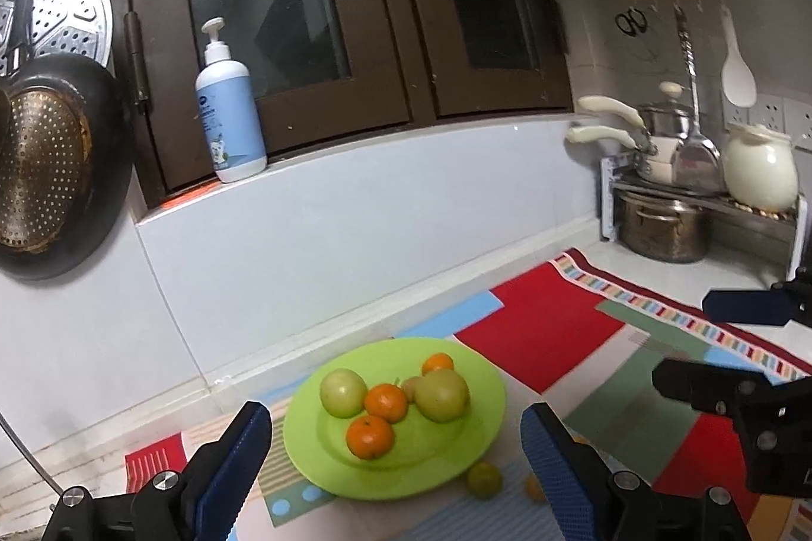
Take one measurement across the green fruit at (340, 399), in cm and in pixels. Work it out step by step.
Real span ≈ 4.9 cm
Endpoints: (336, 416), (348, 369)
Apparent span = √((348 − 336)² + (416 − 369)²) = 49 px
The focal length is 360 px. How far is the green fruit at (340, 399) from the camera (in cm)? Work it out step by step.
Distance from the camera = focal length × real span / apparent span = 360 × 4.9 / 49 = 36.0 cm
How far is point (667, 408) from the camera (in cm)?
27.0
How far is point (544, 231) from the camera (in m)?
0.570
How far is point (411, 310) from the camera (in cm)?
46.7
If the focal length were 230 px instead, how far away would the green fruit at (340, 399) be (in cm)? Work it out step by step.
Distance from the camera = focal length × real span / apparent span = 230 × 4.9 / 49 = 23.0 cm
